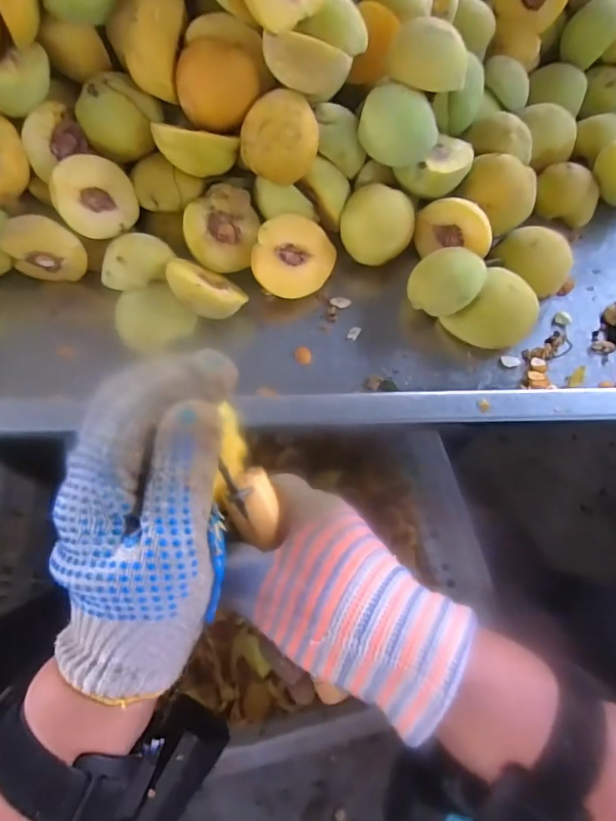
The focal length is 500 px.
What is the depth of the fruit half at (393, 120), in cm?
37.6
